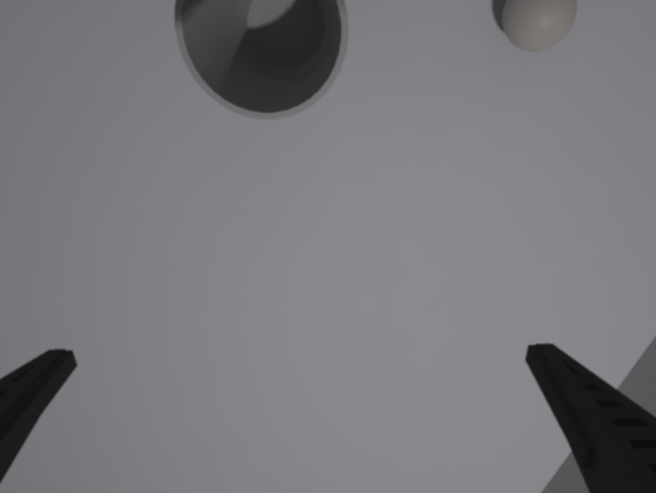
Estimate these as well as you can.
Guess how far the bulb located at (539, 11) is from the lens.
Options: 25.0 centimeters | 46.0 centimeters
25.0 centimeters
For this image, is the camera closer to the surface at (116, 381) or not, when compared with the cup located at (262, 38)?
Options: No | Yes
No
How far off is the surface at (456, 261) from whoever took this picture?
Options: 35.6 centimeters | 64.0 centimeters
35.6 centimeters
